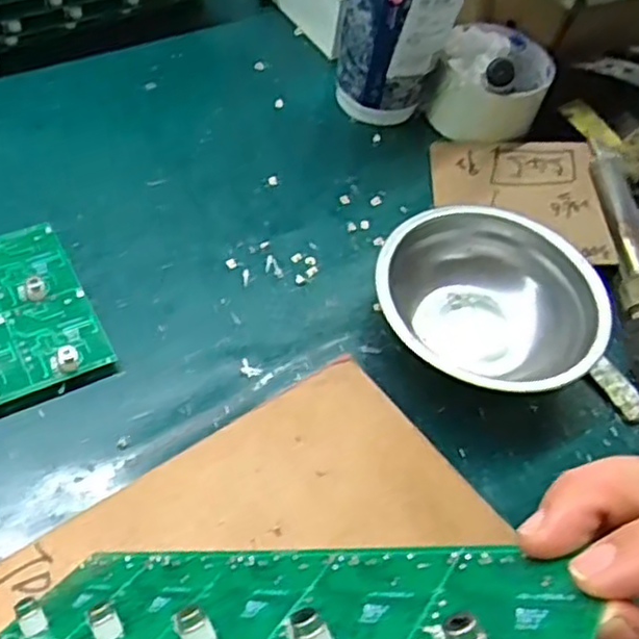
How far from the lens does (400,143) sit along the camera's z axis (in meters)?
0.565

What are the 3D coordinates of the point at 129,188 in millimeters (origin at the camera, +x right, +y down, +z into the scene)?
(-126, -86, 492)

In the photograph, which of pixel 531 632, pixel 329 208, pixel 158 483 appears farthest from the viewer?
pixel 329 208

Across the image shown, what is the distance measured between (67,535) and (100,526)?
15 millimetres

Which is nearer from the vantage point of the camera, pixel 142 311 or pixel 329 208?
pixel 142 311

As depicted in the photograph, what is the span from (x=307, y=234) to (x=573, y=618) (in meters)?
0.344

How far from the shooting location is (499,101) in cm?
55.3

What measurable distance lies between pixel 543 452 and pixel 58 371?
270 mm

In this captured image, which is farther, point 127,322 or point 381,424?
point 127,322

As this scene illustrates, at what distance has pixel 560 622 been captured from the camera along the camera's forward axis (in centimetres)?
17.5

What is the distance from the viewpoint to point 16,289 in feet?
1.362

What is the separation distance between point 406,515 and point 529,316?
15.9cm

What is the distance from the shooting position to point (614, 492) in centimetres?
20.1

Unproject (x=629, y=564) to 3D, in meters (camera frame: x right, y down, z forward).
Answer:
(0.070, 0.056, 0.173)

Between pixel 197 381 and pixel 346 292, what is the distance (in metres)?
0.111

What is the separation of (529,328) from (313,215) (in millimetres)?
156

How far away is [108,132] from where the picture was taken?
0.520 m

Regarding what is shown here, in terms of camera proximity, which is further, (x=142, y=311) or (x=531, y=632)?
(x=142, y=311)

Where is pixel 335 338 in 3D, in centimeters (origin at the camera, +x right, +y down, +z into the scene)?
(0.9, 1.1, 43.9)

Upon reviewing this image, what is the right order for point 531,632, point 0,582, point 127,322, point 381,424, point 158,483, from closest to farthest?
1. point 531,632
2. point 0,582
3. point 158,483
4. point 381,424
5. point 127,322

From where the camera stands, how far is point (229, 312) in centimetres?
44.2

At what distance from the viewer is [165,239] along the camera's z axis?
472mm

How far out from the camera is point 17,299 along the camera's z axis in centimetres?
41.3
